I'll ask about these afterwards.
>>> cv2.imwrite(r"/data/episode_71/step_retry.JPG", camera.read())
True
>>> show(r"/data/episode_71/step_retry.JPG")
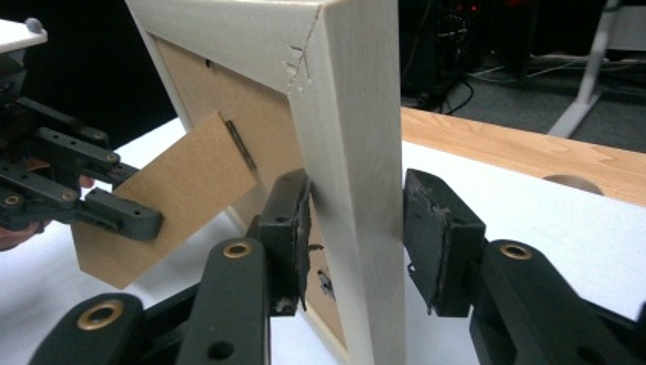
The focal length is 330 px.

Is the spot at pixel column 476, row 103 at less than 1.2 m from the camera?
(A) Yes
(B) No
B
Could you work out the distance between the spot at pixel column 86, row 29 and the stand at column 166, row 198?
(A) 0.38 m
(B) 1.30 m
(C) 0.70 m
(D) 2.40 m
C
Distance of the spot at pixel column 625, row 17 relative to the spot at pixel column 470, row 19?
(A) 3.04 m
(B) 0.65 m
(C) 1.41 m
B
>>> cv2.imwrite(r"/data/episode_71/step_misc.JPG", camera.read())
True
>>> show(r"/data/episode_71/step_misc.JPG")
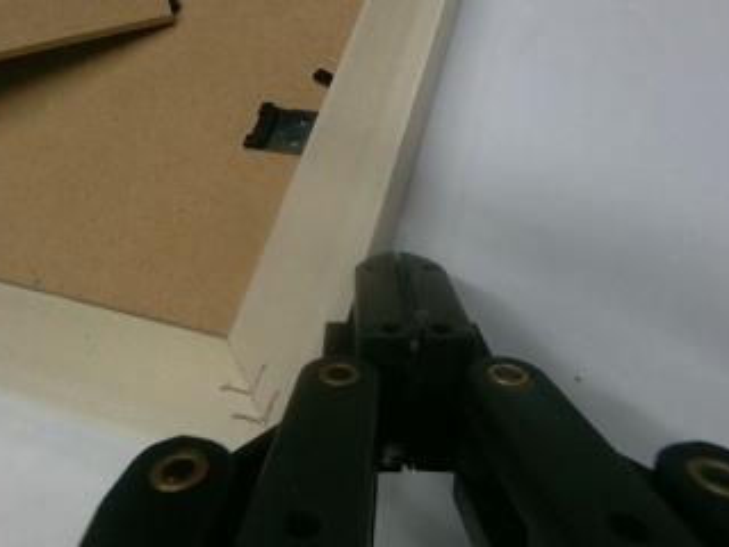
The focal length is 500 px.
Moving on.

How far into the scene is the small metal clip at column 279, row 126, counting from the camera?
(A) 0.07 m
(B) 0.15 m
B
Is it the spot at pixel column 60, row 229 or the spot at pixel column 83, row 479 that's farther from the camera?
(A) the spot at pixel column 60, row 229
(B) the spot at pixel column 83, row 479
A
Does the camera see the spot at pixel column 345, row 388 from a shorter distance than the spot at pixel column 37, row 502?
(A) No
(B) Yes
B
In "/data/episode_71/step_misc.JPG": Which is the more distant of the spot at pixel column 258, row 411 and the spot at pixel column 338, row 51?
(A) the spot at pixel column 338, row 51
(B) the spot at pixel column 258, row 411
A
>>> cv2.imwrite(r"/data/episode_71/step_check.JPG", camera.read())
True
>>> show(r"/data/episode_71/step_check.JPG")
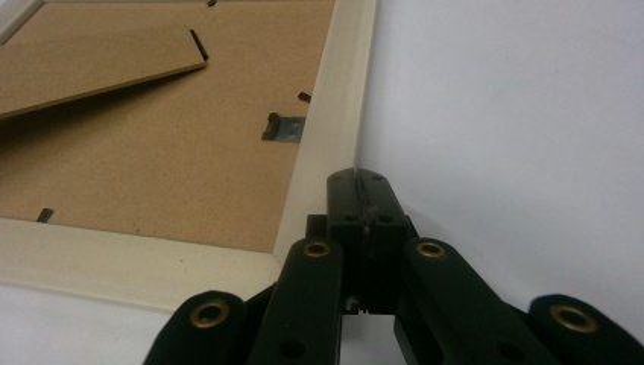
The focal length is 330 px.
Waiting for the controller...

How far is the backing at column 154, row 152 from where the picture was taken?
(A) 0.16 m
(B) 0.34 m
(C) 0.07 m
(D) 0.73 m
A
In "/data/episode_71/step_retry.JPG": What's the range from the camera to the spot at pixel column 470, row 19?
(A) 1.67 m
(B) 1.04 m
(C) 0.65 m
A
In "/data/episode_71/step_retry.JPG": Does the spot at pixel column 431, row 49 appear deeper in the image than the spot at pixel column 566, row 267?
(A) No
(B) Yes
B
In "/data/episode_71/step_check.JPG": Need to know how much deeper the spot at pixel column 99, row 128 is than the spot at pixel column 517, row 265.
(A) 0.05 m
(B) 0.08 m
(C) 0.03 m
A
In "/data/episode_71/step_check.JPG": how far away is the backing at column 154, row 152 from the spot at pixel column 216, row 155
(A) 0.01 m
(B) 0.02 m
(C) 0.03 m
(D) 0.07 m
C
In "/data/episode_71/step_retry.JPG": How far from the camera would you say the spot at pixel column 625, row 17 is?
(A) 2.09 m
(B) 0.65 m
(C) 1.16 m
C
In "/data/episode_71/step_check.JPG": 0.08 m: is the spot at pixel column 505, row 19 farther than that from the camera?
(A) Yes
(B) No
A
